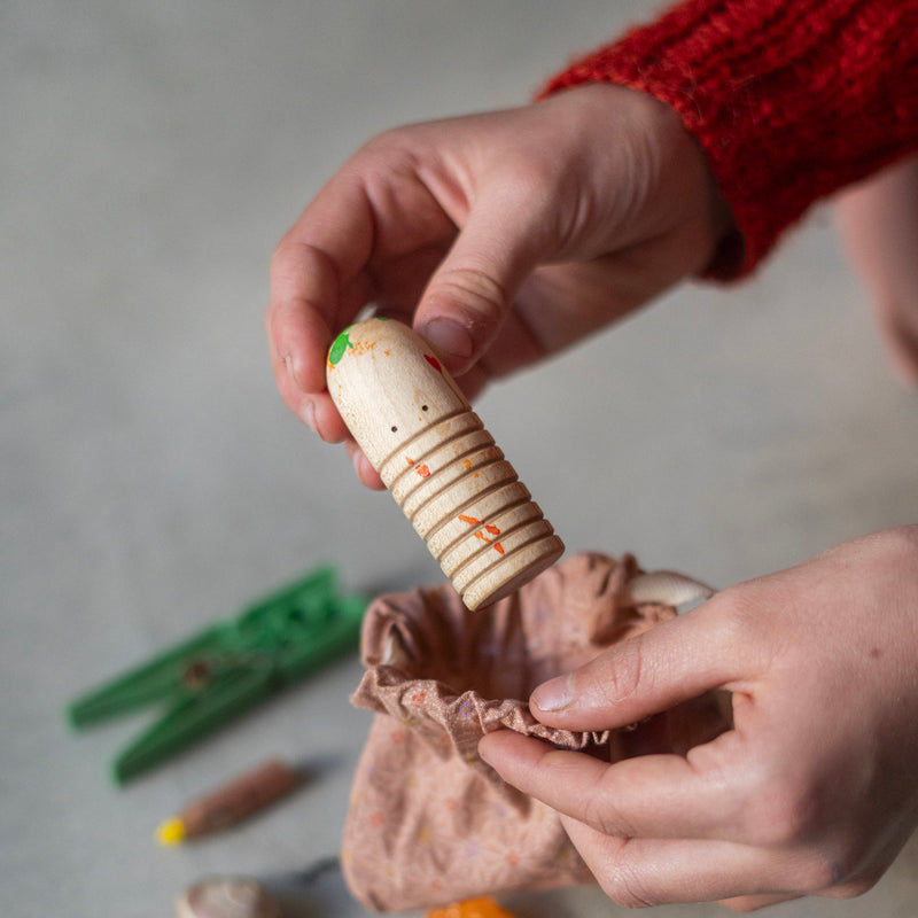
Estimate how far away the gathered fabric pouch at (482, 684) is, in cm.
55.8
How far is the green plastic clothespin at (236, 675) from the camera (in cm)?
65.6
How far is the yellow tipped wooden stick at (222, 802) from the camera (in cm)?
61.7
